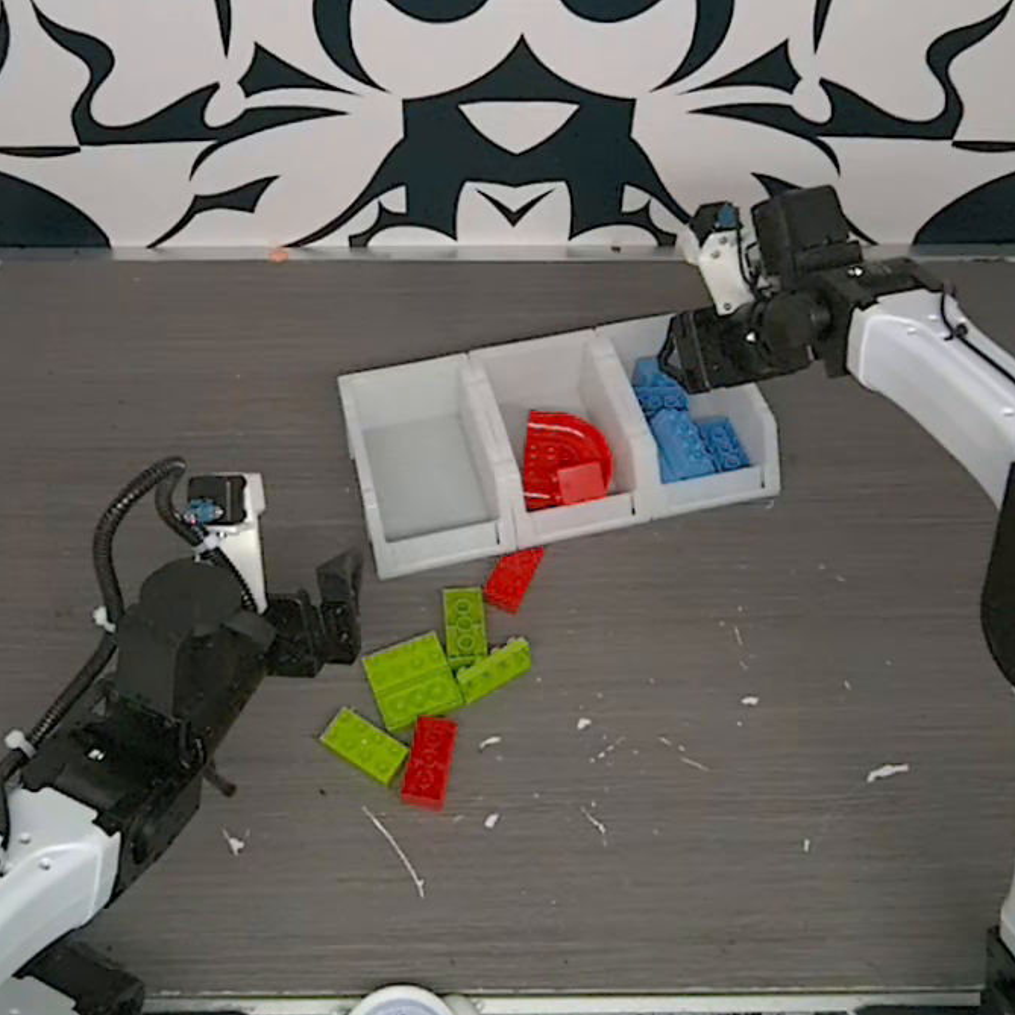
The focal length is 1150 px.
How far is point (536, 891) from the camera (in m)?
0.83
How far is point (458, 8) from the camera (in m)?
1.06
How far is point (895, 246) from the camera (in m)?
1.29
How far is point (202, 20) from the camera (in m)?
1.06
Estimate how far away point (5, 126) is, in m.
1.16
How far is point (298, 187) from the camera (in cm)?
121.8
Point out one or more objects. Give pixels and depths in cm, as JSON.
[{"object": "red D-shaped lego piece", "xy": [563, 458], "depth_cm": 103.8}, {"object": "green long lego brick", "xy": [465, 607], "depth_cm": 94.8}, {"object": "long red lego brick", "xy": [509, 584], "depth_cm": 97.8}, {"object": "green slanted lego brick", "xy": [507, 666], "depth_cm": 92.9}, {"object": "red lego brick", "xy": [431, 747], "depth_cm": 88.2}, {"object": "green lego brick", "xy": [360, 741], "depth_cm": 88.3}]
